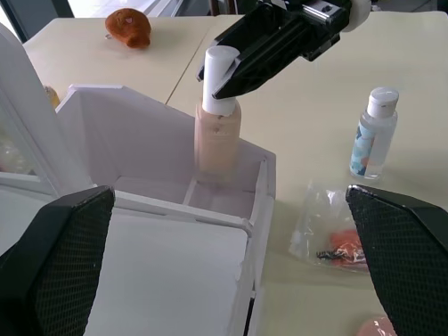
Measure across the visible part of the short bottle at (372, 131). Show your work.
Actual size ≈ 3.1 cm
Endpoints: (358, 128), (392, 137)
Size in the image = √((392 - 358)² + (137 - 128)²) = 35 px
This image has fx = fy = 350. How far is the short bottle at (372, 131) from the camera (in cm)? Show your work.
Distance from the camera = focal length × actual size / size in the image = 350 × 3.1 / 35 = 31.0 cm
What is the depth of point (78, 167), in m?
0.210
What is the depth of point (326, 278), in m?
0.299
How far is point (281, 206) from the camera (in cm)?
35.6
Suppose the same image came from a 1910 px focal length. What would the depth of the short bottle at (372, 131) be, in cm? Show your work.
Distance from the camera = focal length × actual size / size in the image = 1910 × 3.1 / 35 = 169.2 cm
